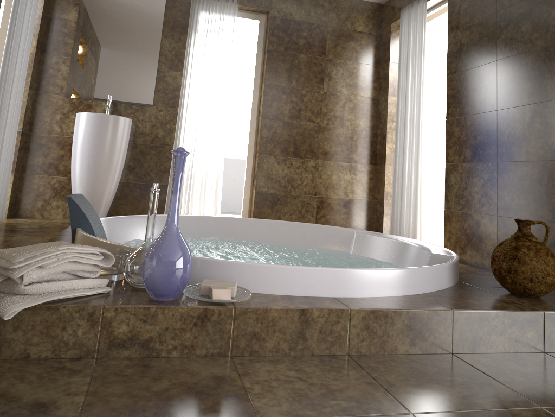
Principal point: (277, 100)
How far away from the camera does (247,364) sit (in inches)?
46.7

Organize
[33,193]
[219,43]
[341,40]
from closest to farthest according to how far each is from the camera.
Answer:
[33,193] → [219,43] → [341,40]

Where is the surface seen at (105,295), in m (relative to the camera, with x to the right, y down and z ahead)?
(-0.46, 0.52, 1.26)

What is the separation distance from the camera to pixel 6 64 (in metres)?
3.16

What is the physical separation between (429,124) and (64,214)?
3.53 meters

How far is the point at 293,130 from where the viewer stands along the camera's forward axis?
4722 millimetres

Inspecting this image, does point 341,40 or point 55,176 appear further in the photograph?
point 341,40

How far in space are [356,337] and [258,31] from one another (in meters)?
3.85

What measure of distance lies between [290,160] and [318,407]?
3681 millimetres

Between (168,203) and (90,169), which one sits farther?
(168,203)

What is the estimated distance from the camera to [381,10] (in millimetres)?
5187

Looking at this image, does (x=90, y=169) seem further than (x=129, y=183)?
No

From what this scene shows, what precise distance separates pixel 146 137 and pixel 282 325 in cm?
332

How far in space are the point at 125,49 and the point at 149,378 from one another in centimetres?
370

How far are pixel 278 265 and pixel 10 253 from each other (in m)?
0.73

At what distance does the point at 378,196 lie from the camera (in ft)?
15.6

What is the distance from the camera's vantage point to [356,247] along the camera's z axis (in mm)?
2786

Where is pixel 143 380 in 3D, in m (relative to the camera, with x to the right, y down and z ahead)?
(-0.30, 0.62, 1.05)

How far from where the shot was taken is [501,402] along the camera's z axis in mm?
1083

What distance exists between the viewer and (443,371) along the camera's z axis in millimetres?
1244

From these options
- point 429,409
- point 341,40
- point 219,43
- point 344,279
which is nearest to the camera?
point 429,409

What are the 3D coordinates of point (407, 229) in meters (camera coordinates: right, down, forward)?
(1.13, 1.12, 4.07)

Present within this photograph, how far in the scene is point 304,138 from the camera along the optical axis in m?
4.74
